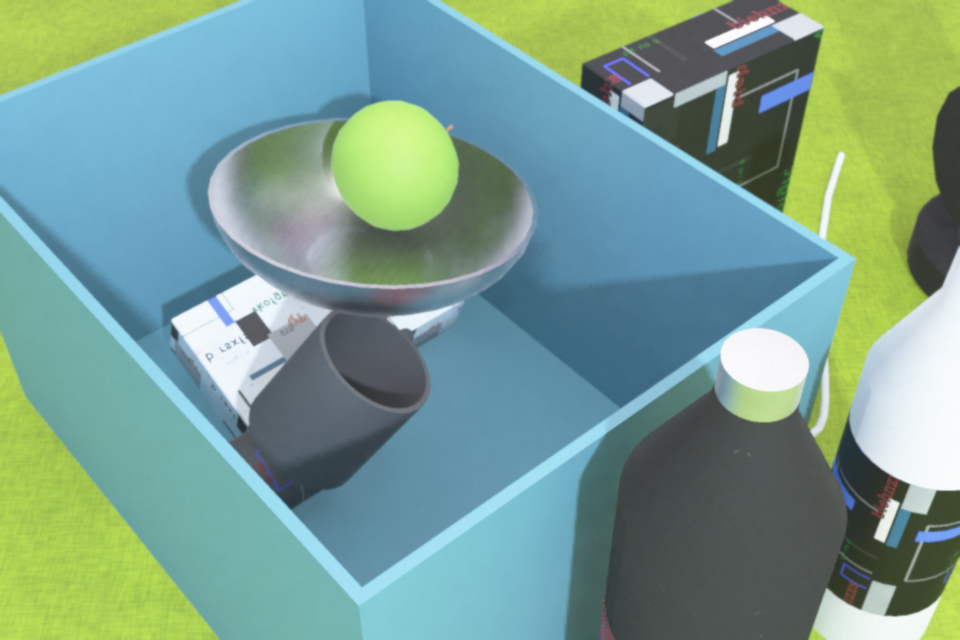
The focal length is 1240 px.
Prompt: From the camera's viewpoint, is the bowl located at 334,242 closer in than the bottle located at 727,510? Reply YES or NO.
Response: NO

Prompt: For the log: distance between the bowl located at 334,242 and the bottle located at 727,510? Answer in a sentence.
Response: Between the bowl located at 334,242 and the bottle located at 727,510, the distance is 366 millimetres.

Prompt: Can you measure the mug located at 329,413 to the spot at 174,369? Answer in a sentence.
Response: The distance of the mug located at 329,413 from the spot at 174,369 is about 226 millimetres.

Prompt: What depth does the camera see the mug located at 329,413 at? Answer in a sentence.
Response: From the viewpoint of this photo, the mug located at 329,413 is 663 millimetres away.

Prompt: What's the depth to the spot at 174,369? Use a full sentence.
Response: The distance from the camera to the spot at 174,369 comes out to 848 millimetres.

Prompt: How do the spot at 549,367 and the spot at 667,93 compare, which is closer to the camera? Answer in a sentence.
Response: In this photo, of the spot at 549,367 and the spot at 667,93, the one closer to the camera is the spot at 667,93.

